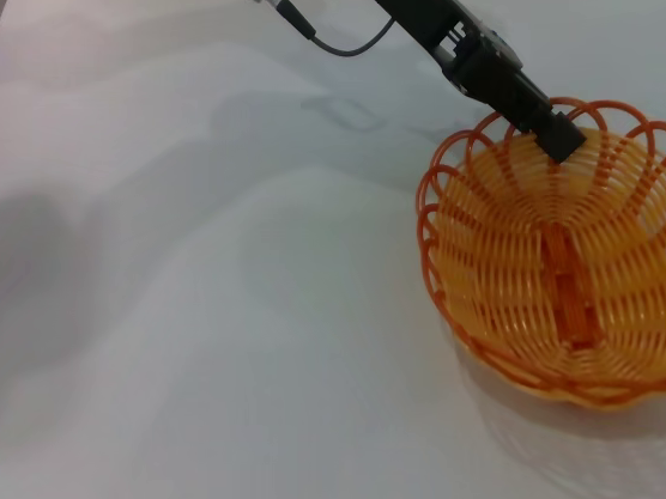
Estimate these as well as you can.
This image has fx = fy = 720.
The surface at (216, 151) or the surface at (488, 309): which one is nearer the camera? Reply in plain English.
The surface at (488, 309) is the nearer one.
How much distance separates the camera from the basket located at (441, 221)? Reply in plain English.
That's 36.5 centimeters.
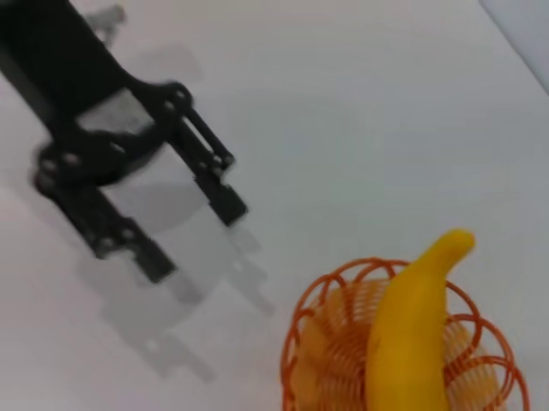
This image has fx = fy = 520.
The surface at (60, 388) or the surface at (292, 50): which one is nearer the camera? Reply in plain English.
The surface at (60, 388) is the nearer one.
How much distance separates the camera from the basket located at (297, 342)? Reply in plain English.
That's 28.8 centimeters.
